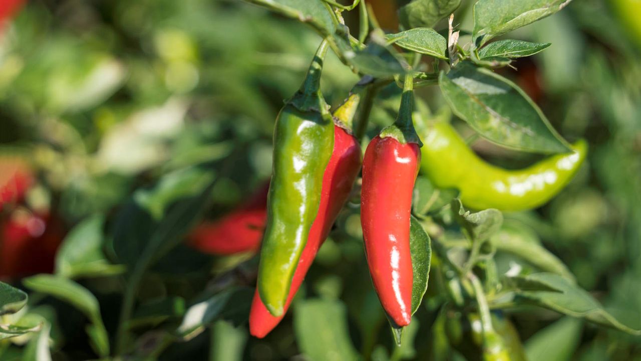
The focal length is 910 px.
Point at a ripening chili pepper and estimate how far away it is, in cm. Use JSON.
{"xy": [294, 185], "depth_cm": 34.0}
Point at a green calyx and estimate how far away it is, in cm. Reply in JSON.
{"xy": [404, 117], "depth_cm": 34.3}
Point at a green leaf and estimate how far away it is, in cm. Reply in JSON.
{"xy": [499, 110], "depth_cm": 30.9}
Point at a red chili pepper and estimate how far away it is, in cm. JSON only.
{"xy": [391, 209], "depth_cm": 33.6}
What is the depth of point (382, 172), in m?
0.34
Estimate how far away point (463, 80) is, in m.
0.32
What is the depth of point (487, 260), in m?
0.39
